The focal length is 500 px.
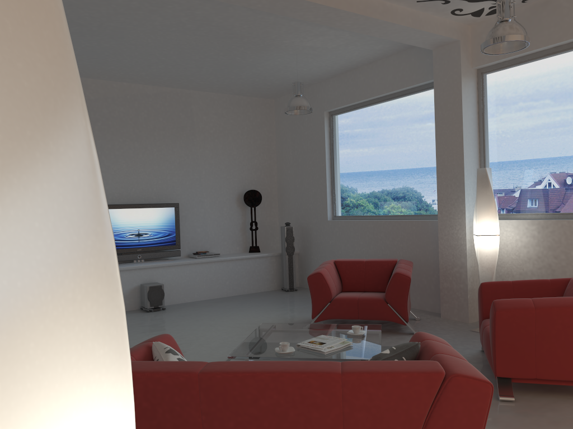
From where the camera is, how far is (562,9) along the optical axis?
4.99 meters

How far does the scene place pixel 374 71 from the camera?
23.6 feet

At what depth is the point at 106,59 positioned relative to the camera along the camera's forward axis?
6657 mm

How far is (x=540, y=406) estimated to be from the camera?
3.38 metres

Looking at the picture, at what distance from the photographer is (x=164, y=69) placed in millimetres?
7211

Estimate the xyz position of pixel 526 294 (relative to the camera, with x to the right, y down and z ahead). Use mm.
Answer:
(2098, 696, 4332)

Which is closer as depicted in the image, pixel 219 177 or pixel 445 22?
pixel 445 22

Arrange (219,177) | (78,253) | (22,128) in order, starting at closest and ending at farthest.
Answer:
(22,128)
(78,253)
(219,177)

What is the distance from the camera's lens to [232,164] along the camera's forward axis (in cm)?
891

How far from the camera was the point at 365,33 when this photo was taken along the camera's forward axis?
17.8 ft

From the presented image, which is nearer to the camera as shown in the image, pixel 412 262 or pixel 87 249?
pixel 87 249

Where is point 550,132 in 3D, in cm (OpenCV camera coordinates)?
(280, -87, 525)

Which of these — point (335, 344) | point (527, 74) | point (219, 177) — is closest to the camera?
point (335, 344)

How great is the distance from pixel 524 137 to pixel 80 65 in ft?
19.0

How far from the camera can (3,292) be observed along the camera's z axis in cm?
41

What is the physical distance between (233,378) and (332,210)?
20.8ft

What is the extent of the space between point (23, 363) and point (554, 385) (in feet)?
13.8

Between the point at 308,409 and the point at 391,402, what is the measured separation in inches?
13.4

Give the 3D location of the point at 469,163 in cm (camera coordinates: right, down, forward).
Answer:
(215, -60, 583)

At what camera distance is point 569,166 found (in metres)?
5.10

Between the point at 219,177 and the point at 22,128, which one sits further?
the point at 219,177

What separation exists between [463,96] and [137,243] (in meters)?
5.11

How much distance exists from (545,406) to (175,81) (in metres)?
6.69
